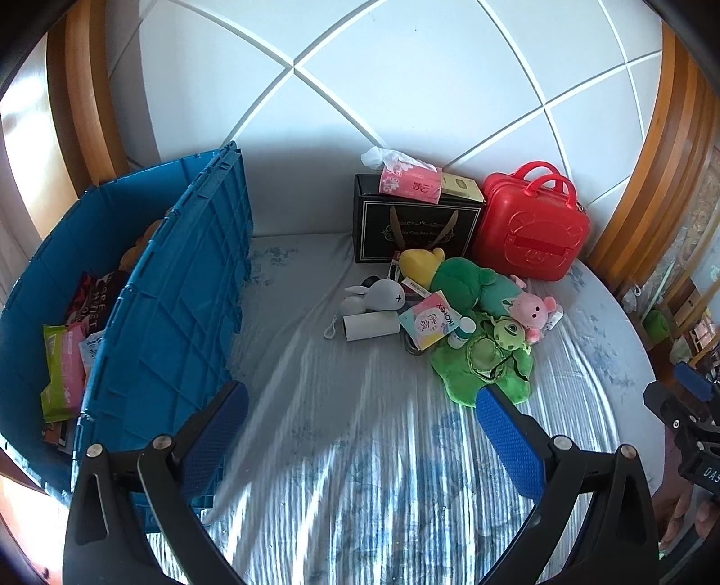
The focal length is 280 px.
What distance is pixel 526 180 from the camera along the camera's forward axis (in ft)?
1.71

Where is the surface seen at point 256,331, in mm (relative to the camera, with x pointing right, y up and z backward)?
(-198, -51, -511)

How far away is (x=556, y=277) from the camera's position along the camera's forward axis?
611 millimetres

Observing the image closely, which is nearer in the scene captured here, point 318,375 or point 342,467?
point 342,467

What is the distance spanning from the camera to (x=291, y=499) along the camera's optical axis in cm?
33.0

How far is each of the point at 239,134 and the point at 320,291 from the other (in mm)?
403

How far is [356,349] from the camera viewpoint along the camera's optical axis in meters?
0.50

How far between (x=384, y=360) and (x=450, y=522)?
0.31 metres

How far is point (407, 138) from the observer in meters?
0.54

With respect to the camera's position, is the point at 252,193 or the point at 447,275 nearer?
the point at 447,275

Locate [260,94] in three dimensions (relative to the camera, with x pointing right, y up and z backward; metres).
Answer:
(-0.203, 0.435, -0.422)

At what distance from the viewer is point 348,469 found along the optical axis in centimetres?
36.7

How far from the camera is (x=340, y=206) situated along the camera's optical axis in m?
0.66

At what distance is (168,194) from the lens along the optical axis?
442 millimetres

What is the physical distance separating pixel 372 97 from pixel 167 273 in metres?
0.51

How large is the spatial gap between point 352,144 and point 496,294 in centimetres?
44.3

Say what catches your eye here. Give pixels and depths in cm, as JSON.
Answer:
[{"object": "blue storage crate", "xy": [171, 315], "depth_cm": 22.0}, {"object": "striped bedsheet", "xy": [361, 472], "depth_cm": 36.6}]

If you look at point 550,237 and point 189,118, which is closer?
point 189,118
